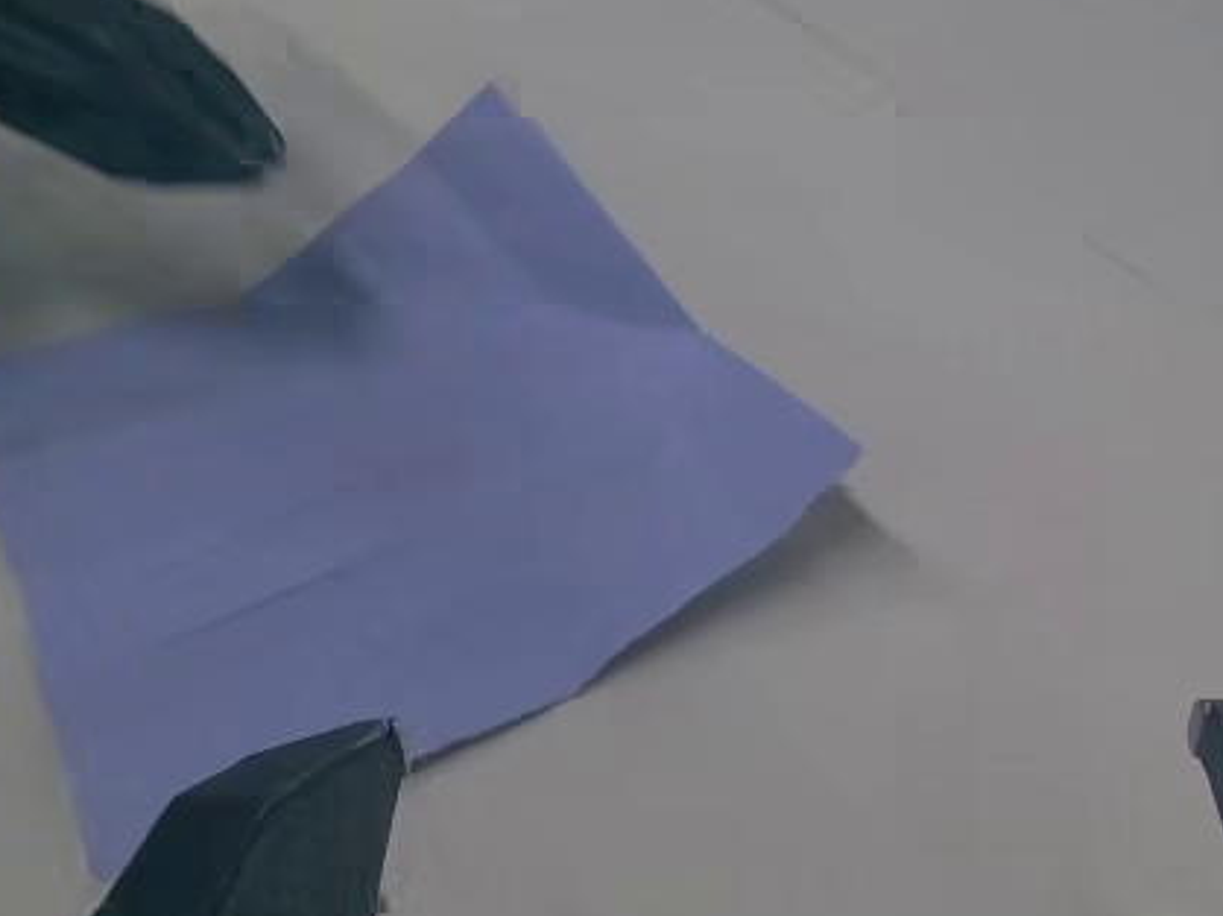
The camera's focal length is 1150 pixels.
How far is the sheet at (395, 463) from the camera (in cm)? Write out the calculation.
Physical span ≈ 13.8 cm
Opposite edges: (36, 652), (687, 310)
Apparent span = √((687 - 36)² + (652 - 310)²) = 735 px
Depth = focal length × physical span / apparent span = 1150 × 13.8 / 735 = 21.6 cm
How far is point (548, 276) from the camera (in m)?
0.25
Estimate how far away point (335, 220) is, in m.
0.26
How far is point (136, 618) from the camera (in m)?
0.19
